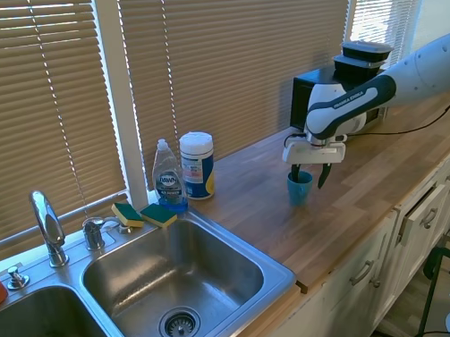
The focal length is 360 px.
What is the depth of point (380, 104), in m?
0.811
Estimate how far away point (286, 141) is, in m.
1.090
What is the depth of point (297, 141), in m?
1.085
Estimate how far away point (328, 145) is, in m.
1.101
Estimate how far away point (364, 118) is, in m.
0.971
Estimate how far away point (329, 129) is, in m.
0.909
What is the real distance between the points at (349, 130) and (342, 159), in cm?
19.0
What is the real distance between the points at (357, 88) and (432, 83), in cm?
15.3
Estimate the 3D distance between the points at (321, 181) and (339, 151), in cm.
11.6
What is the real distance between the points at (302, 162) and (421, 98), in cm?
40.1
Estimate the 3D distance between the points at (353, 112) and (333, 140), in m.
0.239
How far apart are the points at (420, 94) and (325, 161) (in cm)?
39.6
